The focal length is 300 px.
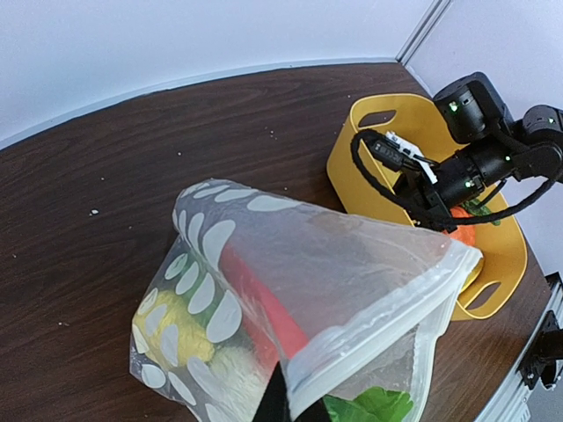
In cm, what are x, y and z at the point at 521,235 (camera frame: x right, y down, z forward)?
(34.4, 2.2, 34.5)

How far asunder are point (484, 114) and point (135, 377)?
1.505 ft

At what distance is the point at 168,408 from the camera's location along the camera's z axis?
251mm

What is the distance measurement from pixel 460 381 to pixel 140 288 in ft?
1.509

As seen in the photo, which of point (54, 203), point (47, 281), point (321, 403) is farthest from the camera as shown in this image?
point (54, 203)

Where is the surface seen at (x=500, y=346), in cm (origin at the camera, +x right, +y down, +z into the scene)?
(37.1, 22.3, 39.6)

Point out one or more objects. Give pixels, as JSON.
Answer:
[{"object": "zipper", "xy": [387, 324]}]

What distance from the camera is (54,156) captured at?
321 mm

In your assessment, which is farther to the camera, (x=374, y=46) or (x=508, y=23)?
(x=374, y=46)

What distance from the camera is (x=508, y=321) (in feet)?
1.388

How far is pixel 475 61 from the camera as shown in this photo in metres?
0.542

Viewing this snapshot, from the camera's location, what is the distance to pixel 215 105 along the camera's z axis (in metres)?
0.430

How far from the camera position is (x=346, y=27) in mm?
523

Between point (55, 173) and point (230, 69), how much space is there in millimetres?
341

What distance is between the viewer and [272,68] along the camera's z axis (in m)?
0.511

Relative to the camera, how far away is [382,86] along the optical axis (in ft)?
1.929

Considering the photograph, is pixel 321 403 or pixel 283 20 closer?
pixel 321 403

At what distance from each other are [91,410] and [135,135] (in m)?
0.355
